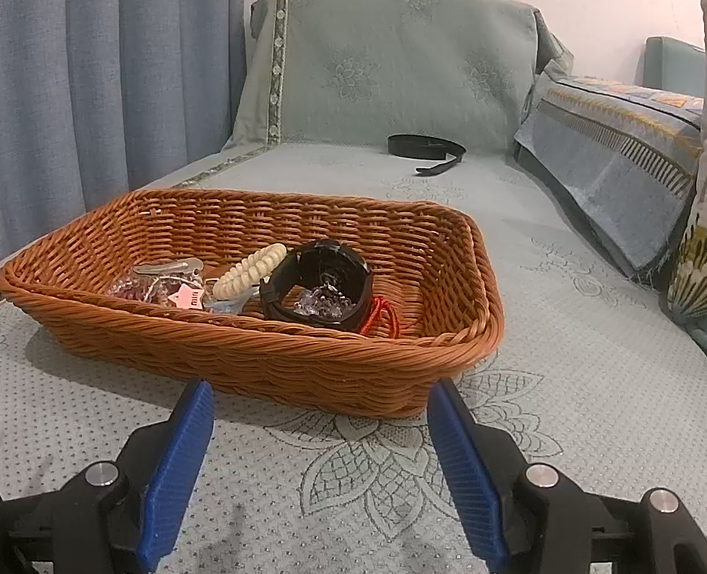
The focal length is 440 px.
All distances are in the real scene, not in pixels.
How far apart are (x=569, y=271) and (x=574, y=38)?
1.07m

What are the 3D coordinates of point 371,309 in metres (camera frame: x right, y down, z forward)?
(0.010, 0.013, 0.253)

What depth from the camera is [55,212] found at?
60.3 centimetres

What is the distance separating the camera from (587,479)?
0.18m

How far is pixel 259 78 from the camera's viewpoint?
108.2 centimetres

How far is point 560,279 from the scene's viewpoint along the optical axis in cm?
39.0

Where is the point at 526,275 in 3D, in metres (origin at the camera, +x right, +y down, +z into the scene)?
(0.161, -0.010, 0.390)

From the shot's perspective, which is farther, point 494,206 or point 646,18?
point 646,18

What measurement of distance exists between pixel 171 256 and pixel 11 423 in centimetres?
20.4

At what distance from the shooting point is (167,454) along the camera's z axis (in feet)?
0.26

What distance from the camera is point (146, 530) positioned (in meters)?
0.06

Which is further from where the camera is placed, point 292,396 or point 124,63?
point 124,63

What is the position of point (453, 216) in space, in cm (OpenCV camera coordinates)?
(7.3, -5.0, 31.2)

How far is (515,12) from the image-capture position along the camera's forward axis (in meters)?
0.96

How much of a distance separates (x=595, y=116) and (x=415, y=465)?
26.93 inches

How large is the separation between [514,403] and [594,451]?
0.181 feet

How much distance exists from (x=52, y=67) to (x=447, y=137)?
0.88 metres

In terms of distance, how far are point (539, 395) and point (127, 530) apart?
0.23 metres

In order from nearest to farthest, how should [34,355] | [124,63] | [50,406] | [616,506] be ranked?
1. [616,506]
2. [50,406]
3. [34,355]
4. [124,63]

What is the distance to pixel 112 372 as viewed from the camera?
9.32 inches

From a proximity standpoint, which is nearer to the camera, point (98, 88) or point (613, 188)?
point (613, 188)

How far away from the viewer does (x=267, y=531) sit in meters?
0.16

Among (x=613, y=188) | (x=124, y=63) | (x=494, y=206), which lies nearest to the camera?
(x=613, y=188)
